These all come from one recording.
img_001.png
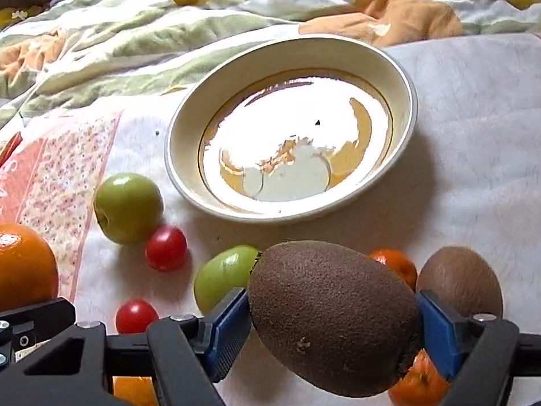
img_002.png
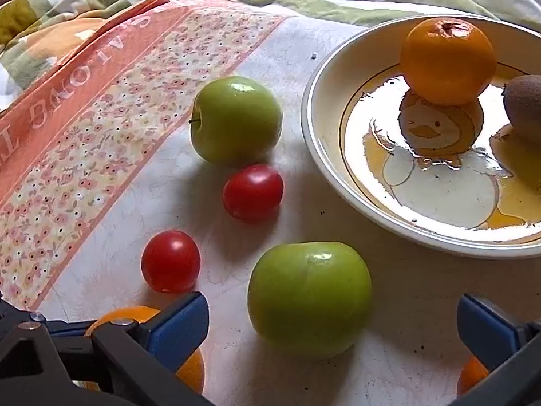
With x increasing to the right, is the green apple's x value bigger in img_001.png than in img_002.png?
No

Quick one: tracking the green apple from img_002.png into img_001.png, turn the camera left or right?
Left

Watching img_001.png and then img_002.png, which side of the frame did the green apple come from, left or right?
Left

